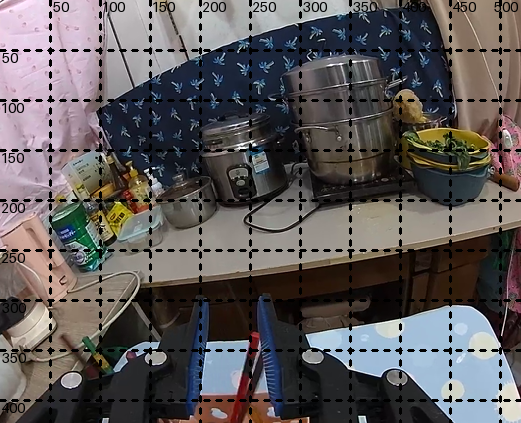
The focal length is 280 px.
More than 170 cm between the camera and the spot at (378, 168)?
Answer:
no
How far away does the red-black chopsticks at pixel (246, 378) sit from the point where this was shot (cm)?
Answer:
18.9
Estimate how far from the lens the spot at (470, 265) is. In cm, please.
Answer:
63.9
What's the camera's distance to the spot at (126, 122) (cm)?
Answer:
107.6
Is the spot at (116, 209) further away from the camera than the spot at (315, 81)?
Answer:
yes
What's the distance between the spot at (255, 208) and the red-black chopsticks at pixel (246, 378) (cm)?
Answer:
67.5
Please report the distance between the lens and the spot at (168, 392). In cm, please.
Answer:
6.1
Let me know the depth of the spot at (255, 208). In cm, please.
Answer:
84.9
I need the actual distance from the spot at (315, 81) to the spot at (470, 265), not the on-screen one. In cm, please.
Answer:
66.7
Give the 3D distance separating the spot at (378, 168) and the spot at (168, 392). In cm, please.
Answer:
73.8
